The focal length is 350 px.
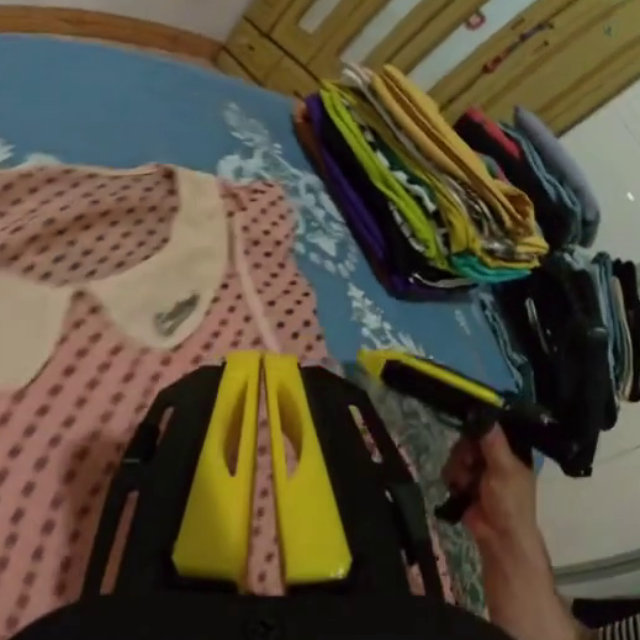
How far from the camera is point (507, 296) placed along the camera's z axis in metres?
0.96

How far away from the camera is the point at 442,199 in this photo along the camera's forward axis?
0.52m

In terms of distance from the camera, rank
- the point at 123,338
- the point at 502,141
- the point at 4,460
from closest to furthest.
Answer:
the point at 4,460 < the point at 123,338 < the point at 502,141

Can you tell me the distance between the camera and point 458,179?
0.50m

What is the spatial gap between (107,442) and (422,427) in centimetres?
41.5

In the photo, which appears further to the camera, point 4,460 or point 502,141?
point 502,141

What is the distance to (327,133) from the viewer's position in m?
0.60

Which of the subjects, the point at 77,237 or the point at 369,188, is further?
the point at 369,188

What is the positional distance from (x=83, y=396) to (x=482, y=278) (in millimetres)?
657

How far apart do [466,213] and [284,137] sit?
0.38 m

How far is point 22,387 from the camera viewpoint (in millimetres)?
177

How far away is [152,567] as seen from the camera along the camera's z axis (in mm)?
50

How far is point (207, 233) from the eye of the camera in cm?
36.2

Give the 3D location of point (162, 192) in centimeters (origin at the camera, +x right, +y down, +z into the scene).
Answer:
(-17.3, -14.9, 35.3)

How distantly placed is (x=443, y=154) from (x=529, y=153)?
2.331ft

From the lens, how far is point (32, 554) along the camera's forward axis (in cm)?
12.9

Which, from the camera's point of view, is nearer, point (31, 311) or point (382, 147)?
point (31, 311)

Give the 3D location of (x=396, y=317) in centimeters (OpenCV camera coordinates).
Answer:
(12.7, -0.6, 57.2)

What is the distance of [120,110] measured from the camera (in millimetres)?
379

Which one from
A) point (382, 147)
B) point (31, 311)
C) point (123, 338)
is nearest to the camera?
point (31, 311)

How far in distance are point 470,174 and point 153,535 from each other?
0.57m

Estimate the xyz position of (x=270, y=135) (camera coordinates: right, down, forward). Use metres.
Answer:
(-0.084, -0.357, 0.616)

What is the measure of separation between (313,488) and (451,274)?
0.61 meters
